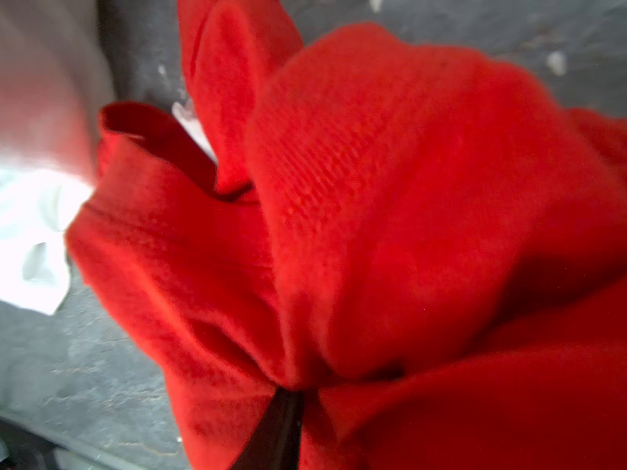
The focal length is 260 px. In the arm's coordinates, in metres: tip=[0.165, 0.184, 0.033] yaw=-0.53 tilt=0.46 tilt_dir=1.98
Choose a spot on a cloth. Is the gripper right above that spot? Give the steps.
Cloth: at (43, 87)
Spot straight below the gripper: (356, 339)
Offset right in the image ≈ -0.095 m
Offset up in the image ≈ 0.097 m
Image right, in the arm's axes = (cos(yaw), sin(yaw)) = (cos(-0.53), sin(-0.53)) = (0.863, -0.506)
Image up, in the arm's axes = (-sin(yaw), cos(yaw)) = (0.506, 0.863)
Move = offset right × image right + offset up × image up = -0.095 × (0.863, -0.506) + 0.097 × (0.506, 0.863) = (-0.033, 0.132) m
Target = tip + move = (0.165, 0.184) + (-0.033, 0.132) = (0.132, 0.316) m
Length of the move = √((-0.033)² + 0.132²) = 0.136 m
Lined up (within 0.02 m)? 0.136 ≥ 0.02, so no
